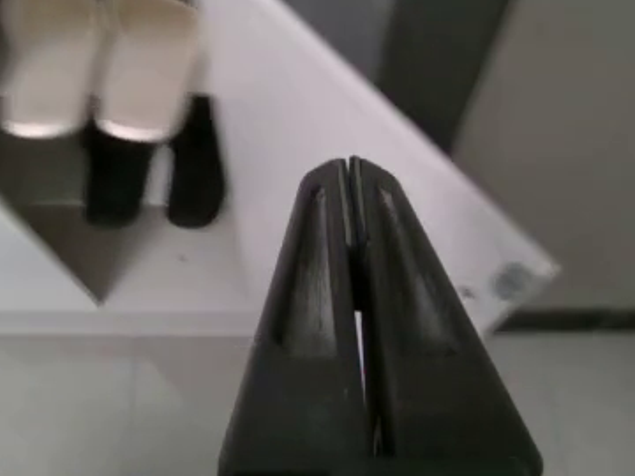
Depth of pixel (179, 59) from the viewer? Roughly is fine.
about 53 cm
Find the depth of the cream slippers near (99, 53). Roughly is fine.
about 54 cm
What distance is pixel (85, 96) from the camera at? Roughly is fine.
about 52 cm
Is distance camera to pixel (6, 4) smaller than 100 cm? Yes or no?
yes
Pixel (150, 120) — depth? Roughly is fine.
about 51 cm
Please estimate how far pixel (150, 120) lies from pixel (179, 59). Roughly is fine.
about 7 cm
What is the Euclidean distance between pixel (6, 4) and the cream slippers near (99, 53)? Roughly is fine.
about 10 cm
